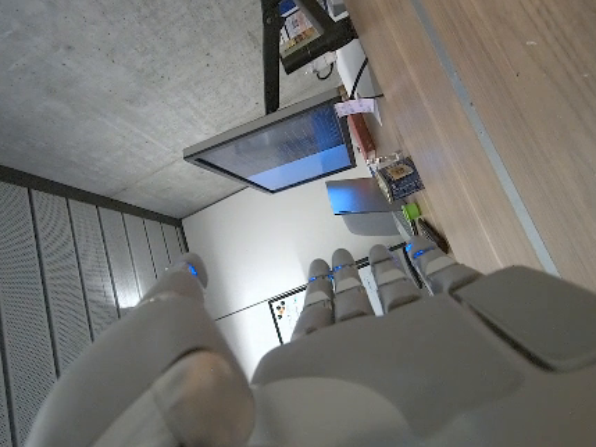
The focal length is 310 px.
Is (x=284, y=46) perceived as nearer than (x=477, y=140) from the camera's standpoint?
No

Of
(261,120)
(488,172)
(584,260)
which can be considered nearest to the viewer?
(584,260)

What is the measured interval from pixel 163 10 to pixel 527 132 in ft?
4.09

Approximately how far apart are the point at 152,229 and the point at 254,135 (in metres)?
1.95

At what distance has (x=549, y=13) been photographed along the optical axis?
0.18 meters

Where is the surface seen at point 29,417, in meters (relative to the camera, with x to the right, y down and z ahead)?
(-1.078, 0.716, 1.142)

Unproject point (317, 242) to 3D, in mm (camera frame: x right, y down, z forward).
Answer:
(148, 146, 2495)

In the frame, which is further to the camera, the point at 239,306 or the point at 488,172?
the point at 239,306

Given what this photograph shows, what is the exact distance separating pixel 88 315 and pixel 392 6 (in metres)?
1.84

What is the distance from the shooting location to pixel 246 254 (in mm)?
2582

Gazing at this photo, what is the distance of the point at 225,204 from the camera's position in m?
2.70

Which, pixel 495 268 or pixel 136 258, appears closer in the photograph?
pixel 495 268

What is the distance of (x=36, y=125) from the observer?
1299 millimetres

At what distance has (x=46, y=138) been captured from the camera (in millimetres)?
1382

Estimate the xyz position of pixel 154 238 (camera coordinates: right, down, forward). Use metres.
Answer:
(-1.117, 0.109, 2.327)

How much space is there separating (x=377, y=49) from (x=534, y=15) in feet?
1.25

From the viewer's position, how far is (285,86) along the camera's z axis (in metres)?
1.73

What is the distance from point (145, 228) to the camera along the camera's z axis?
226.7 cm

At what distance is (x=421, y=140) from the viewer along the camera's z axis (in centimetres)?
48.7

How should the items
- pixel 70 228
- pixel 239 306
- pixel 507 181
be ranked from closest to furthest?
pixel 507 181 → pixel 70 228 → pixel 239 306

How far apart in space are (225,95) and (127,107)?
468 mm

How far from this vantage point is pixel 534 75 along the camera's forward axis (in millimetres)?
211

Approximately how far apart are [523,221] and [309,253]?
7.284 feet
